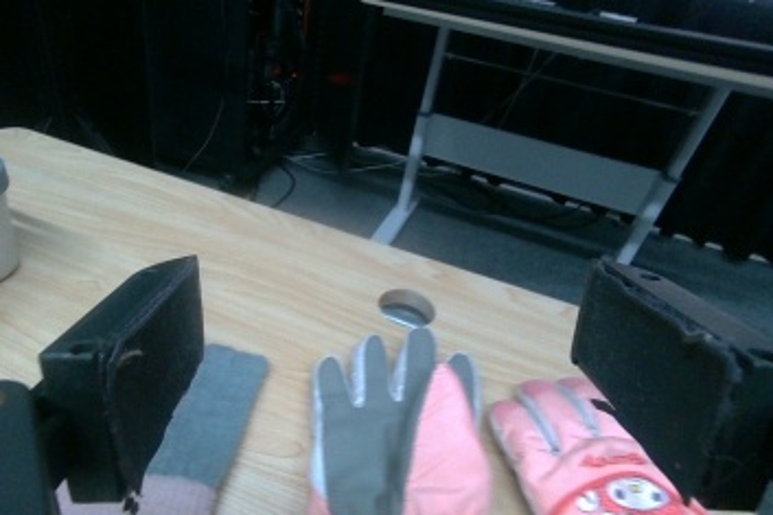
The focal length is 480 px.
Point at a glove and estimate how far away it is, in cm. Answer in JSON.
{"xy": [401, 474], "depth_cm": 24.4}
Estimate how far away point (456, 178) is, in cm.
209.9
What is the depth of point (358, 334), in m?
0.380
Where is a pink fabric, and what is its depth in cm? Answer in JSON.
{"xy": [450, 481], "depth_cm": 23.9}
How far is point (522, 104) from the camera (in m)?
1.691
